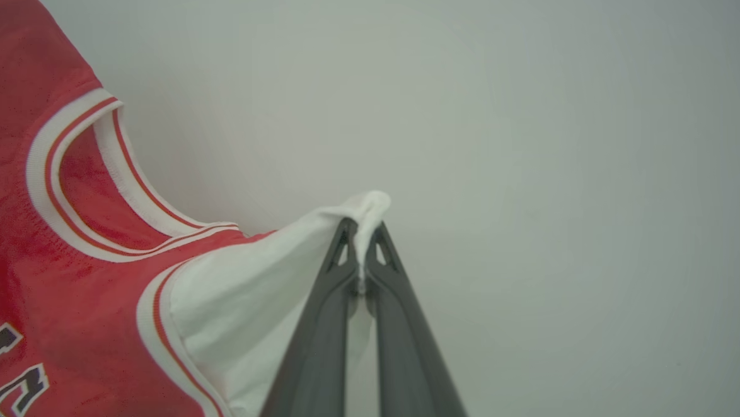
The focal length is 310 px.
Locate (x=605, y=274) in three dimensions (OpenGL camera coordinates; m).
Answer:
(0.221, -0.061, -0.291)

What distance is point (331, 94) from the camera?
0.292 m

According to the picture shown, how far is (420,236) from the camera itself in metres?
0.321

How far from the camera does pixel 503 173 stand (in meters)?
0.274

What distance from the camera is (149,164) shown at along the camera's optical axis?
1.173 feet

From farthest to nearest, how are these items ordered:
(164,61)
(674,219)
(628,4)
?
(164,61), (674,219), (628,4)

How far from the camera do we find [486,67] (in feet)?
0.796

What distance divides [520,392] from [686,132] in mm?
306

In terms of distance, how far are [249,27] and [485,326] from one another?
0.390 m

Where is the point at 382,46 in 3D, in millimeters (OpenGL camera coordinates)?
(10, 136, -258)

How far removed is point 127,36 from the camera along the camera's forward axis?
313mm

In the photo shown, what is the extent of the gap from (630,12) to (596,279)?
0.224m

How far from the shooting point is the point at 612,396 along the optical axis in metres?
0.336

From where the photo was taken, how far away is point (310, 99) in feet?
0.982

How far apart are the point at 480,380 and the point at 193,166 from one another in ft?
1.369

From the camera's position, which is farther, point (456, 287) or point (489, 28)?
point (456, 287)

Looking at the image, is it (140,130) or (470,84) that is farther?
(140,130)
